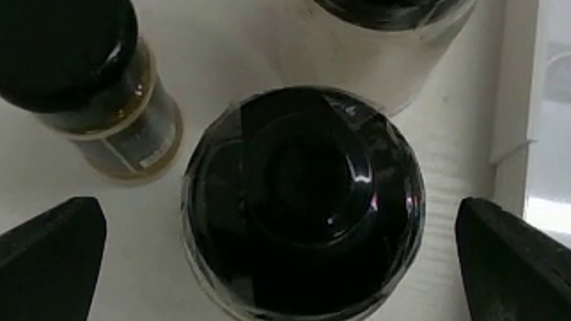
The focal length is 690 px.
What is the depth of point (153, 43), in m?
0.28
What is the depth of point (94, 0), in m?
0.17
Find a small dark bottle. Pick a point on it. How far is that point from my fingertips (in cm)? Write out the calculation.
Where the fingertips would meet: pixel (277, 214), depth ~ 14.9 cm
Small dark bottle: pixel (302, 190), depth ~ 12.7 cm
Ahead = object depth - fingertip depth = 12.7 - 14.9 = -2.2 cm
Right of the fingertips ~ 0.5 cm
Down from the fingertips ~ -0.7 cm
Total distance = sqrt(ahead**2 + right**2 + down**2) = sqrt((-2.2)**2 + 0.5**2 + (-0.7)**2) = 2.4 cm
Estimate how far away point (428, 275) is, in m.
0.26
